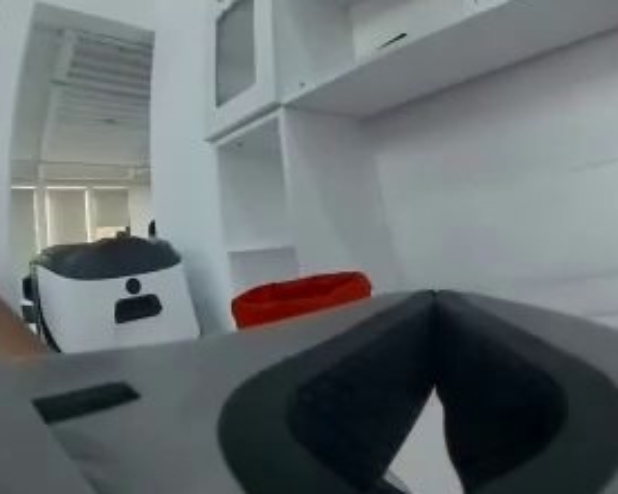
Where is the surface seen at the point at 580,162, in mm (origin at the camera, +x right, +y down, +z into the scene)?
(419, -106, 411)

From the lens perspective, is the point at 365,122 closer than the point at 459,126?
No

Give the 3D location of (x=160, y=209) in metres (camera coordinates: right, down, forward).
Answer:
(-0.757, -0.153, 1.834)

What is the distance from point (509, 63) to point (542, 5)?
190 mm

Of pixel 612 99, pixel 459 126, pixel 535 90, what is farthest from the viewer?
pixel 459 126

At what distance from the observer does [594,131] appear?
38.0 centimetres

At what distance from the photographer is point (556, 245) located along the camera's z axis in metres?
0.478

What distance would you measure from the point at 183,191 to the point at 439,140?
124.6cm

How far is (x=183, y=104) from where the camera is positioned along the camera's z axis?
1508 mm

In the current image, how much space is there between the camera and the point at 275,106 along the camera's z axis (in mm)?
600

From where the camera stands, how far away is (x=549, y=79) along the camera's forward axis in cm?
40.9

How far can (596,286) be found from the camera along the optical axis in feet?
1.445

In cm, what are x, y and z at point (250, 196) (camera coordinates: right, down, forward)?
(-13.7, -11.3, 83.6)

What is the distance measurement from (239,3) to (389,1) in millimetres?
344

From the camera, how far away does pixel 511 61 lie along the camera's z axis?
0.433m

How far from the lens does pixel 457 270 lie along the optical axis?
636mm

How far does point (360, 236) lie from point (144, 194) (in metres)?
5.962

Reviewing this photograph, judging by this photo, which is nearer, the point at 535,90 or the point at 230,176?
the point at 535,90

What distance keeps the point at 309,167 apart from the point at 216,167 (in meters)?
0.260

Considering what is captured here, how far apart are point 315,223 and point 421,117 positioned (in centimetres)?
29.1

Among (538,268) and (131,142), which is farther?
(131,142)

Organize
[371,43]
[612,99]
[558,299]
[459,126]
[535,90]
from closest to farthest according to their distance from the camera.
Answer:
1. [612,99]
2. [535,90]
3. [558,299]
4. [459,126]
5. [371,43]

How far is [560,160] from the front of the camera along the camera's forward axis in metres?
0.435
